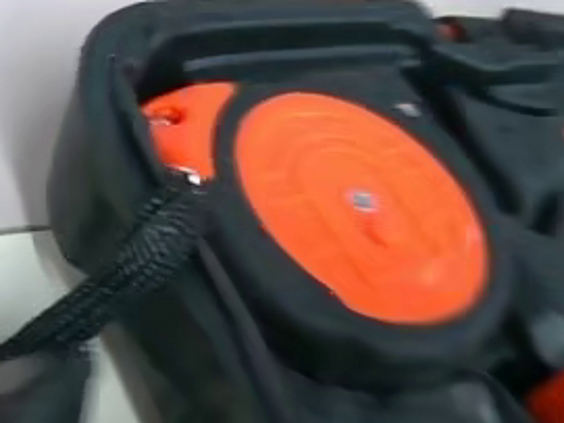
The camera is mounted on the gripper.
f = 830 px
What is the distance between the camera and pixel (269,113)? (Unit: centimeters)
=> 14
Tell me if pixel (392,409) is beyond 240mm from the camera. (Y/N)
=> N
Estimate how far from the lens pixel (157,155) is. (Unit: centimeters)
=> 12
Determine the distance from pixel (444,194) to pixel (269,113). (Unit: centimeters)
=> 3
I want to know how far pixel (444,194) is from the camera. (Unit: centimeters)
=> 15
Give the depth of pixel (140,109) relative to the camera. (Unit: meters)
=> 0.13
